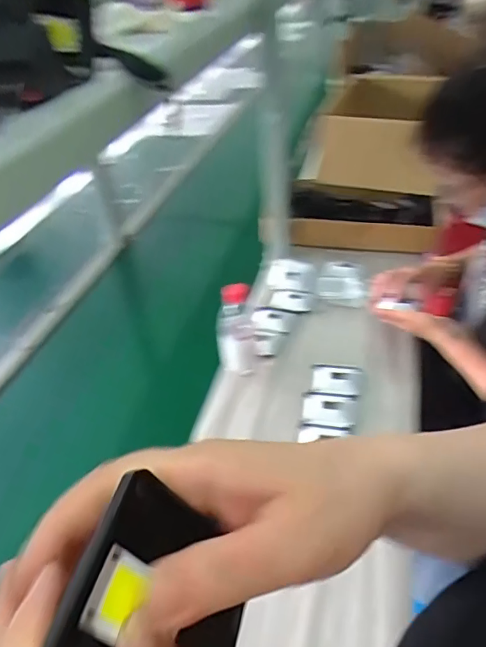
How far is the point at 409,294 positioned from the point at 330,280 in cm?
16.5

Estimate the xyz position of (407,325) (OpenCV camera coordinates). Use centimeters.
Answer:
(29.1, 0.3, 86.7)

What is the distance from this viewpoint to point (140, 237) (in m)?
1.63

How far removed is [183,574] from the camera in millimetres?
148

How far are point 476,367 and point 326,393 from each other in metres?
0.25

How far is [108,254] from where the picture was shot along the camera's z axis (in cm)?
132.8

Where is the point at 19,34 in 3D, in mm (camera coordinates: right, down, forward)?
(-163, -211, 353)

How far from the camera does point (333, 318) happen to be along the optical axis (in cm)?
101.1

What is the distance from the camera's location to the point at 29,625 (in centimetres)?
13.7

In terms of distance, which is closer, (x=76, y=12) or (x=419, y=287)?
(x=76, y=12)

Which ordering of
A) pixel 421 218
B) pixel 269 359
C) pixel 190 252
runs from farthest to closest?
1. pixel 190 252
2. pixel 421 218
3. pixel 269 359

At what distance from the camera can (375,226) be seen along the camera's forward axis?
3.848ft

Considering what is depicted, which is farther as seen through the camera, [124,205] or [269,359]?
[124,205]

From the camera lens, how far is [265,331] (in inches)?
38.17

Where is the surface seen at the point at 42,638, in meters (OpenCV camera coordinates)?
(-0.056, 0.088, 0.134)

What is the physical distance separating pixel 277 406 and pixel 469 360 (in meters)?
0.33

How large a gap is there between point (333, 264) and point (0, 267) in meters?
0.86

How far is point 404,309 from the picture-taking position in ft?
2.91

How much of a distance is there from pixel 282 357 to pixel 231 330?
11.5cm

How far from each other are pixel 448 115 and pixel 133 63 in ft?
1.98

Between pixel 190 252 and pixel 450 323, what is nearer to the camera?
pixel 450 323

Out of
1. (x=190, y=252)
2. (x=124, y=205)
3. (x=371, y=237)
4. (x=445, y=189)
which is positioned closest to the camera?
(x=445, y=189)

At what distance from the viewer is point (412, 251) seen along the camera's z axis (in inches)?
48.14
